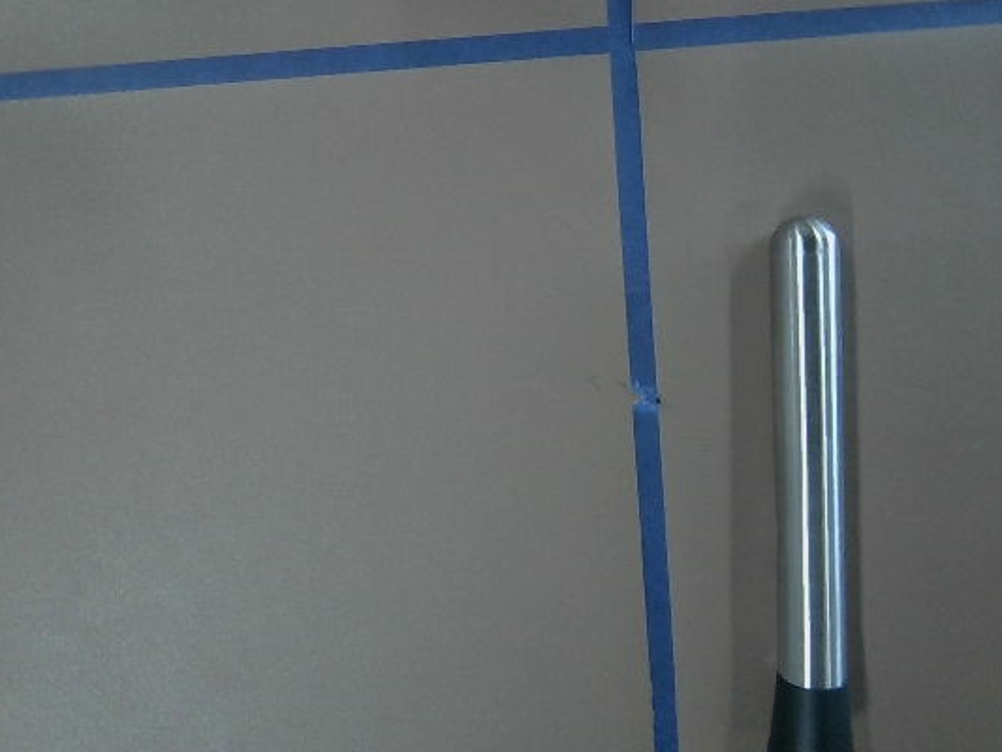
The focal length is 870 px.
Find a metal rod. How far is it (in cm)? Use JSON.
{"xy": [809, 408], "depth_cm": 32.3}
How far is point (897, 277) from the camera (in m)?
0.333
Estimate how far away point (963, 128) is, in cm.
32.7
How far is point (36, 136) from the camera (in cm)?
32.6
